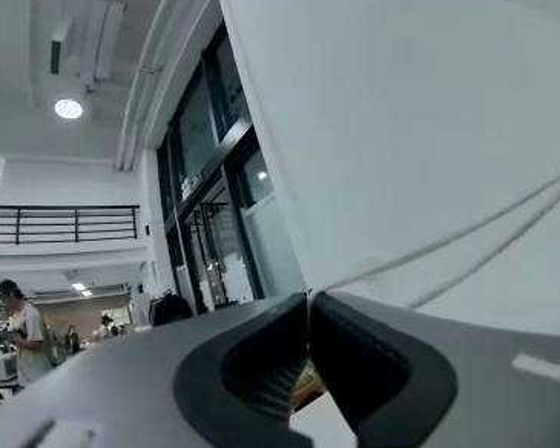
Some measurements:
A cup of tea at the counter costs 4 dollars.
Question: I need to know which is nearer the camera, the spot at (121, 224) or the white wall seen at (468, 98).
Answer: white wall seen at (468, 98)

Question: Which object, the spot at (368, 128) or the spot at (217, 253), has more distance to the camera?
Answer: spot at (217, 253)

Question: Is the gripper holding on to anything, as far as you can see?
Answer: Nothing clearly held

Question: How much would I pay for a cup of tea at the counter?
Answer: 4 dollars

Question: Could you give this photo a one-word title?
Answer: Indoors

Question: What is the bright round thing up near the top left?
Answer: A ceiling light

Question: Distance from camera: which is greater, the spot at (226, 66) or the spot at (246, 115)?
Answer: spot at (226, 66)

